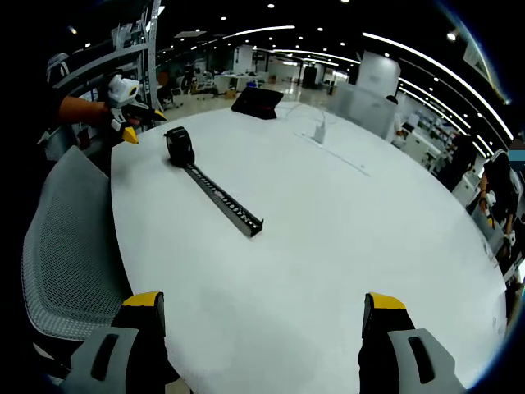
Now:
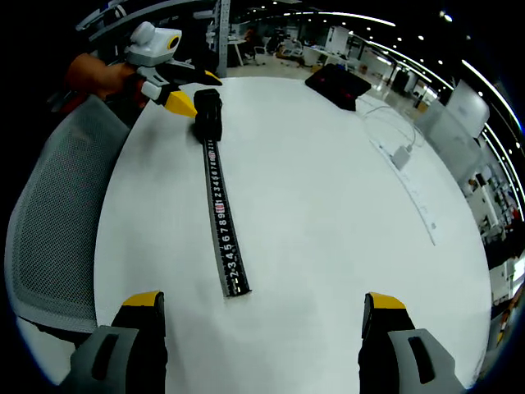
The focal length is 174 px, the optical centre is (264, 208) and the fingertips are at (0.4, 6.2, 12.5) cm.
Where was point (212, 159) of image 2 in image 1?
[198, 175]
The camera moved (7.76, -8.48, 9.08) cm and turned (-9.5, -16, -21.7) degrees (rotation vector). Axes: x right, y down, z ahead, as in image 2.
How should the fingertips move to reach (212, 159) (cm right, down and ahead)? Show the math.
Match in image 1: (198, 175)
Lens distortion: small
Corrected for the turn = (198, 175) rotated by (9.5, 16, 21.7) degrees = (268, 134)
Parallax in x = 268 - 212 = 56 px
Pixels from centre = 268 - 264 = 4 px
Depth = (focal length * move right - pixels from centre * move ahead) / parallax = (174 * 7.76 - 4 * 9.08) / 56 = (1350.24 - 36.32) / 56 = 1313.92 / 56 = 23.5 cm
Right of the camera ~ -7.5 cm
Down from the camera ~ -7.0 cm
From the fingertips = (right, down, depth) - fingertips = (-7.5, -7.0, 23.5) - (0.4, 6.2, 12.5) = (-7.9, -13.2, 11.0) cm
Between the fingers? no
